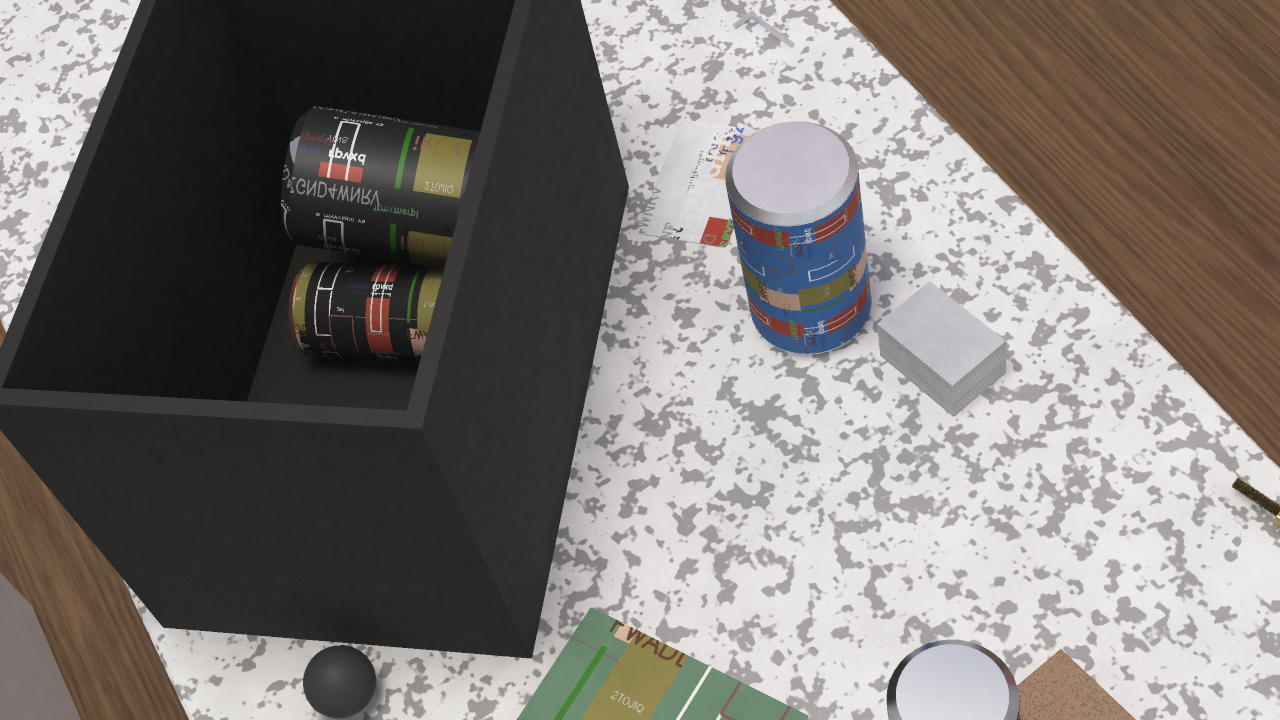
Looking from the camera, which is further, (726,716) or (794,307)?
(794,307)

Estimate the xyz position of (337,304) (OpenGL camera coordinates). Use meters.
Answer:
(-0.163, 0.030, -1.037)

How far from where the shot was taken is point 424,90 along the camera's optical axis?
1062mm

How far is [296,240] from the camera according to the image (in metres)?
1.017

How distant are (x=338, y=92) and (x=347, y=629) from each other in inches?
12.05

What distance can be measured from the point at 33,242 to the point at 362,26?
0.284 meters

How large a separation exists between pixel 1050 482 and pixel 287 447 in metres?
0.390

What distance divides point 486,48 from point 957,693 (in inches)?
17.48

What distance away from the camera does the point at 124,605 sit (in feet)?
6.009

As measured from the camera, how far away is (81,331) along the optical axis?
2.922 feet

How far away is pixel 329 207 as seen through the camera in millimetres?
995

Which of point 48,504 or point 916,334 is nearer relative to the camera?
point 916,334

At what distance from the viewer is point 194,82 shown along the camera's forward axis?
0.992 meters

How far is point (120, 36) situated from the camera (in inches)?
49.53

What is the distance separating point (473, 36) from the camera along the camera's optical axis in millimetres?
1018

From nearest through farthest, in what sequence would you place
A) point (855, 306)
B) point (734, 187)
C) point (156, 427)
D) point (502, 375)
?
1. point (156, 427)
2. point (502, 375)
3. point (734, 187)
4. point (855, 306)

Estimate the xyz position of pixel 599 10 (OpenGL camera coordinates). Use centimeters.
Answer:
(-2.5, 21.8, -120.2)
